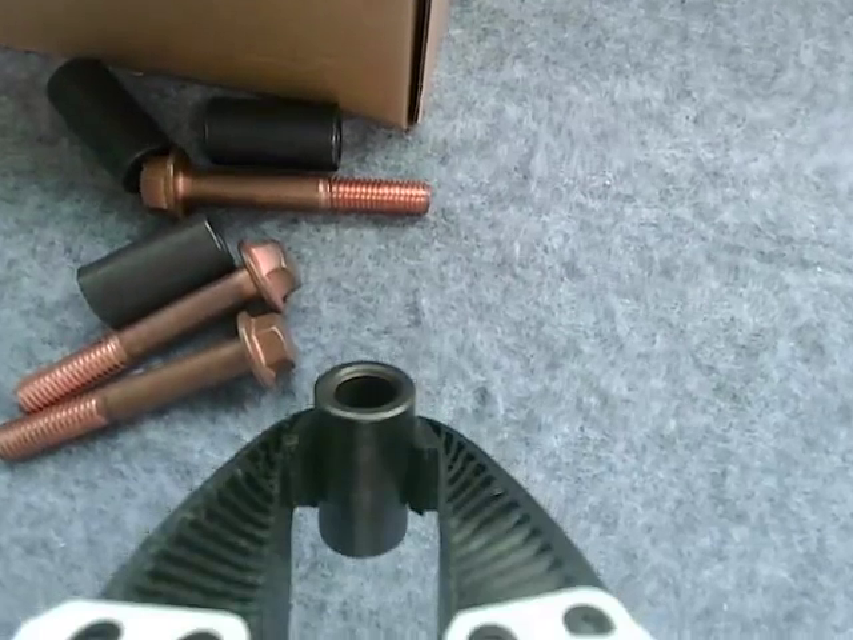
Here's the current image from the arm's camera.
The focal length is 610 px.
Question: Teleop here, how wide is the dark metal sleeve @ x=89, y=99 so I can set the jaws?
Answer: 17 mm.

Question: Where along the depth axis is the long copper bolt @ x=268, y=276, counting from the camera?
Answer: 148 mm.

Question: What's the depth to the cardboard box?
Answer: 142 mm.

